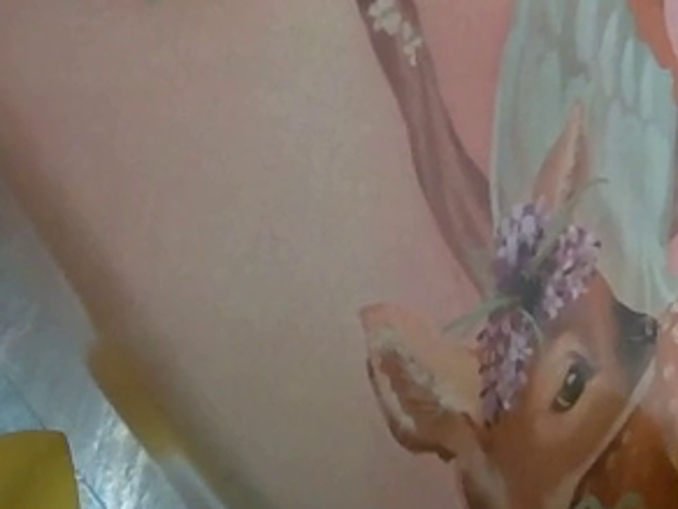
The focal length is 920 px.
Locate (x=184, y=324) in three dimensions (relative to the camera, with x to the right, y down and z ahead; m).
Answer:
(-0.010, 0.005, 0.063)

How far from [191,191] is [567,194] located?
0.034 meters

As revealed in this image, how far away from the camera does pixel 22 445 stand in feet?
0.291

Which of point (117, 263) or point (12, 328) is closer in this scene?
point (117, 263)

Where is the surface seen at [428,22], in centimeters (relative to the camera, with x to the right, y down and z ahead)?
(0.7, -1.7, 6.6)

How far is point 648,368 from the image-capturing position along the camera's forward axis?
0.289 feet

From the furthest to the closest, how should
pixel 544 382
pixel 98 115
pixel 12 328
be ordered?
pixel 12 328 → pixel 544 382 → pixel 98 115

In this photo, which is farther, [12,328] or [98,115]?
[12,328]

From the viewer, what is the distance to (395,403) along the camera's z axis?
71 mm

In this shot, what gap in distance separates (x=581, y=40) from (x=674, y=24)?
0.044 feet

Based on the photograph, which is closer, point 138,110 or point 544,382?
point 138,110

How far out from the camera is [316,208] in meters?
0.064

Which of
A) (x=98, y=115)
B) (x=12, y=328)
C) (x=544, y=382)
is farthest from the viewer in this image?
(x=12, y=328)

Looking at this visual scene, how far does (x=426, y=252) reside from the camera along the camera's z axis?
70mm

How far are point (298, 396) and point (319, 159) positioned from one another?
0.057 ft

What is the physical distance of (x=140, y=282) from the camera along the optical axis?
0.200ft

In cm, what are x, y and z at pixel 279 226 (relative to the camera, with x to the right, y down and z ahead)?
(-0.4, -0.2, 6.3)

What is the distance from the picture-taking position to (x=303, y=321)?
6.6 centimetres

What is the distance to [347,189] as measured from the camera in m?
0.065

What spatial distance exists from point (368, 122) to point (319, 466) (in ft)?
0.084

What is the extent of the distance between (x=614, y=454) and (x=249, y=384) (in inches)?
1.51

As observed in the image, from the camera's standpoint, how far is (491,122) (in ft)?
0.234
